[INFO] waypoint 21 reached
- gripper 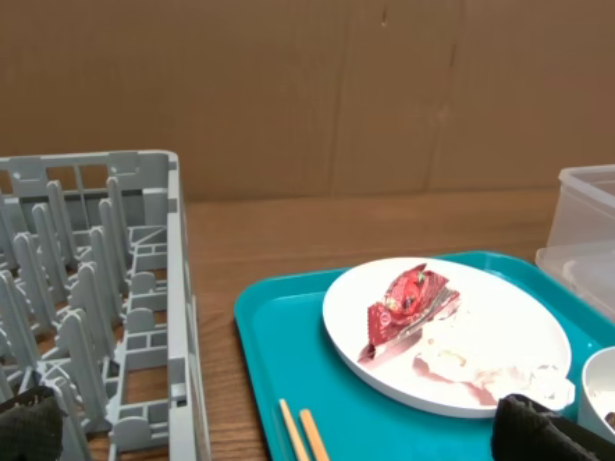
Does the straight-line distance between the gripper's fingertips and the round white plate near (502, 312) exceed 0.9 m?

nope

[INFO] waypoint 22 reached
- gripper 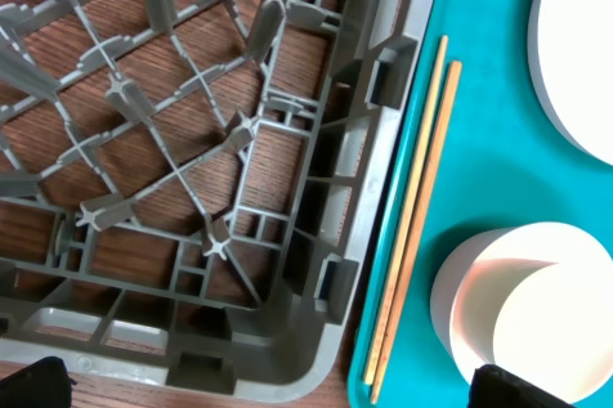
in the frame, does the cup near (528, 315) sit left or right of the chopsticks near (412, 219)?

right

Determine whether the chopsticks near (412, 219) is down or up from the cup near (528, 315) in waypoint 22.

up

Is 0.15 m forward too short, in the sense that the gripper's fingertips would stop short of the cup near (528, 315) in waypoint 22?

nope

